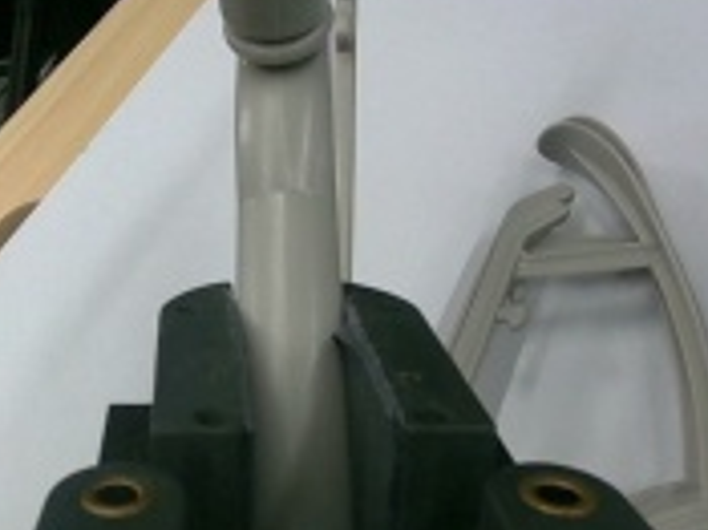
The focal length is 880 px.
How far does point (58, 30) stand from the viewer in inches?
55.90

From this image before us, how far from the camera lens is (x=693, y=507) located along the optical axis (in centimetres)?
30.0

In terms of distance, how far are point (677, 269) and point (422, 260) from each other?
9.9 centimetres

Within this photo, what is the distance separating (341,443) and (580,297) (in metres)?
0.287

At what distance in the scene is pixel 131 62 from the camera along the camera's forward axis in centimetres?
56.9

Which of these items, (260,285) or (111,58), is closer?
(260,285)

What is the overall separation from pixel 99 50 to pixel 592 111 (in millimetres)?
328

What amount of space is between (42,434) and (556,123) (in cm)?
27.7

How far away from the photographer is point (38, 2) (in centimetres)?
137.9

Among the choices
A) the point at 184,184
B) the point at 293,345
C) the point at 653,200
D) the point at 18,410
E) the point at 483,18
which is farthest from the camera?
the point at 483,18

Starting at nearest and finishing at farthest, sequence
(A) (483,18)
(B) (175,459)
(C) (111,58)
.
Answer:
(B) (175,459) → (A) (483,18) → (C) (111,58)

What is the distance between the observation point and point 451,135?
0.444m

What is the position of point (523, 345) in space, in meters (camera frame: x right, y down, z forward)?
(0.064, 0.032, 0.355)

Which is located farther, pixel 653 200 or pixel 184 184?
pixel 184 184

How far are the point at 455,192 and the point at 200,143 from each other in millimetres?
142

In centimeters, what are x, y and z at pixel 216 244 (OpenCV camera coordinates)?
(-6.6, -1.0, 41.5)

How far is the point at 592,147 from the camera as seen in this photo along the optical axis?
387 millimetres

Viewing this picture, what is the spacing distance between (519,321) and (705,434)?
3.04 inches

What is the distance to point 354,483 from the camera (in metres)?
0.091

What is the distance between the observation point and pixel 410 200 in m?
0.418

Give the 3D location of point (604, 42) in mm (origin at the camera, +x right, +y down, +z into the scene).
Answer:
(124, -112, 474)

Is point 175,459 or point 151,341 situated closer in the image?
point 175,459

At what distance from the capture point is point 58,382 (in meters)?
0.370
